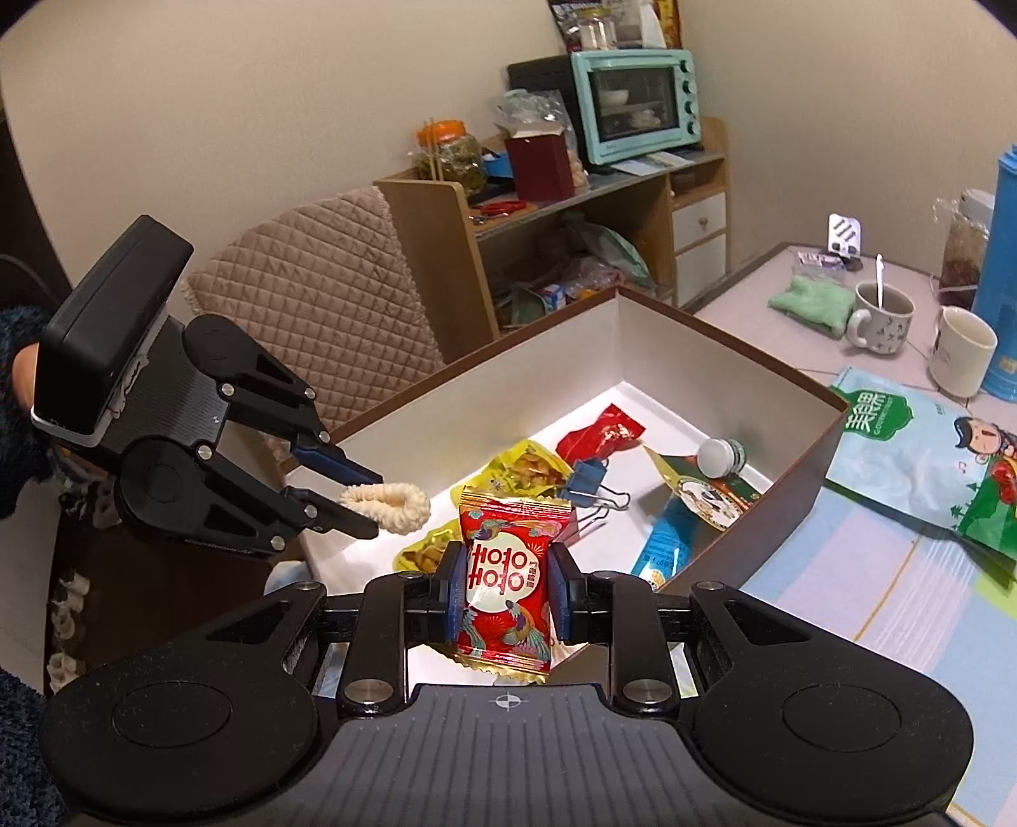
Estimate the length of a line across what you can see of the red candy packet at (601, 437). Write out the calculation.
Real size: about 7.4 cm
Endpoints: (566, 462), (631, 417)
Size in the image = sqrt((631 - 566)^2 + (462 - 417)^2) = 79 px
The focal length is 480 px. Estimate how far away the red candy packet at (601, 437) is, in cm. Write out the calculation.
Depth = focal length * real size / size in the image = 480 * 7.4 / 79 = 45.0 cm
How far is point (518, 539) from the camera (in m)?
0.14
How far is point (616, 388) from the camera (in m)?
0.49
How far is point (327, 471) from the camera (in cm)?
25.8
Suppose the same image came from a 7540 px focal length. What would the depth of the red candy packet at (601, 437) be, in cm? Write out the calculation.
Depth = focal length * real size / size in the image = 7540 * 7.4 / 79 = 706.3 cm
